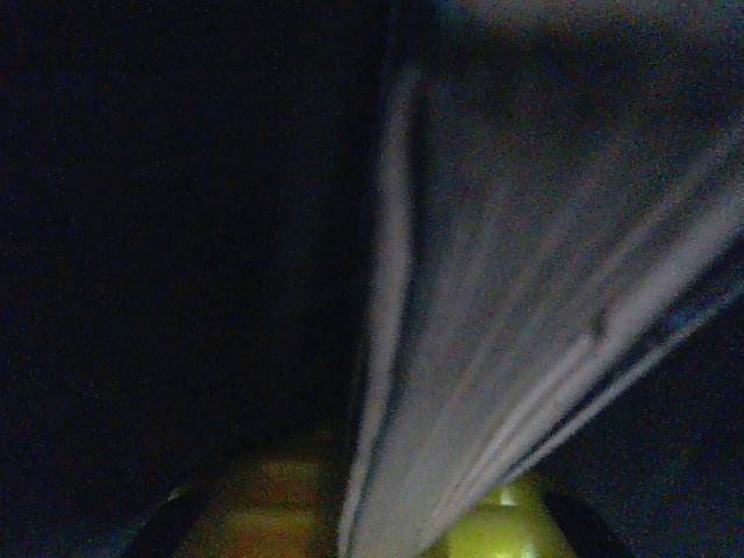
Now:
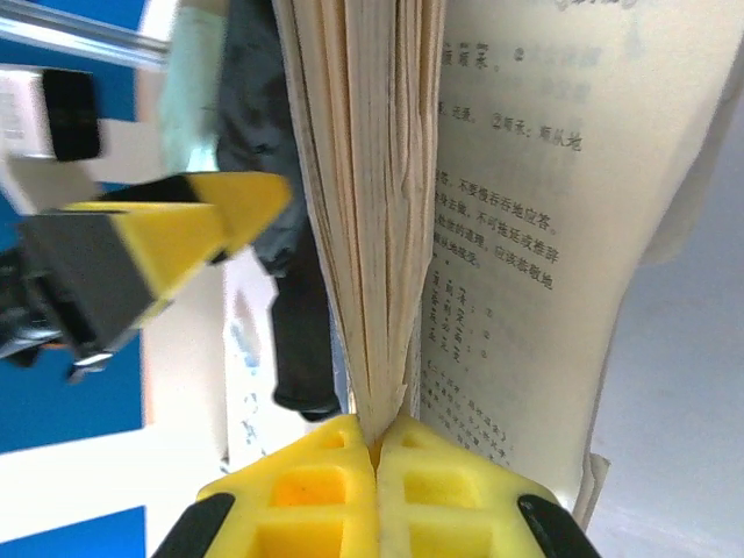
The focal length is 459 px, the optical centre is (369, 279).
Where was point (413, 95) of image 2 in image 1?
moved
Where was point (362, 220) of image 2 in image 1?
moved
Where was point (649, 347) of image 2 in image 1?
out of view
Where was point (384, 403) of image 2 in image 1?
moved
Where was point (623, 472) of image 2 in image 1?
out of view
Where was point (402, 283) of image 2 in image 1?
moved
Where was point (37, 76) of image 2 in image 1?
out of view
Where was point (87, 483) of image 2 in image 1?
out of view
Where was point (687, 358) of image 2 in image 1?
out of view
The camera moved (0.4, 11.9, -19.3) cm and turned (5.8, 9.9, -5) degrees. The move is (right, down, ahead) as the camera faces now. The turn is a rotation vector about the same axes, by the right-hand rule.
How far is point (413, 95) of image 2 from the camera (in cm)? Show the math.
Match in image 1: it moved, so can't triangulate
Depth by eye ≈ 7.7 cm
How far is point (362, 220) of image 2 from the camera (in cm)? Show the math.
Match in image 1: it moved, so can't triangulate
Depth by eye ≈ 7.6 cm
